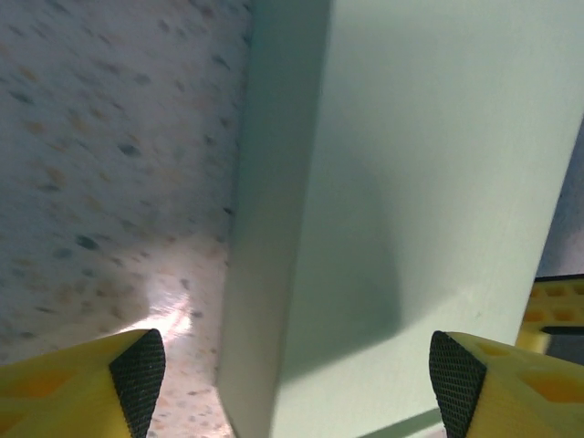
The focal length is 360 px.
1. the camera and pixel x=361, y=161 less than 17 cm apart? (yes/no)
Yes.
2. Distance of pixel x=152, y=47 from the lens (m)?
About 0.087 m.
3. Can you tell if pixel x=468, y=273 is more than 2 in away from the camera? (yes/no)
Yes.
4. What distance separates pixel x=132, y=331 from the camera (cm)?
About 8.6 cm.
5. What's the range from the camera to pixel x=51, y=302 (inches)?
About 3.6 in.
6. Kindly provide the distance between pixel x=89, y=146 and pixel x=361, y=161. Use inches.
About 2.6 in.
